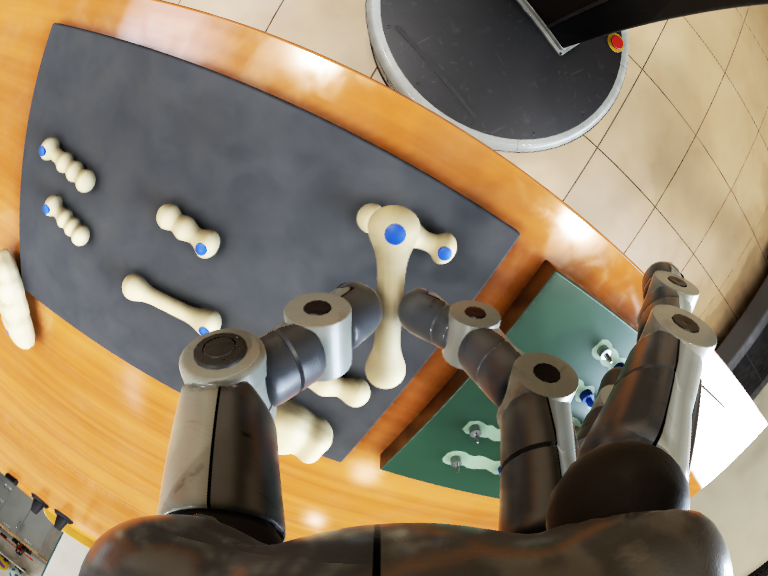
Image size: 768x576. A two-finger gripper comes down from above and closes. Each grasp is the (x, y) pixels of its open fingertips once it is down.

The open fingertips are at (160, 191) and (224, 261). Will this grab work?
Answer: Yes

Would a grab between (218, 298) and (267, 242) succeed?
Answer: No

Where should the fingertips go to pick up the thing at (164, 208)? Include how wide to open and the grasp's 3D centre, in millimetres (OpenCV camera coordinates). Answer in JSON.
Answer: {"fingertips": [[181, 247], [201, 205]], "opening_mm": 36, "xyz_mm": [-128, -40, 207]}

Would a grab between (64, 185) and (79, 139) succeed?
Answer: Yes

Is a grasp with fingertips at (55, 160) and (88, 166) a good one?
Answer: No

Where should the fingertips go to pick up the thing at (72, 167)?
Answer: [[65, 182], [77, 142]]

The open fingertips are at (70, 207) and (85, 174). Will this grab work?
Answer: No

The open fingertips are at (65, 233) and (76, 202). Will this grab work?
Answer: Yes

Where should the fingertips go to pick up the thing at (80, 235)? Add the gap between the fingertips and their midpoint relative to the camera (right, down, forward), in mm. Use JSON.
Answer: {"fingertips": [[45, 195], [99, 245]], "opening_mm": 79, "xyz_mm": [-254, -55, 201]}

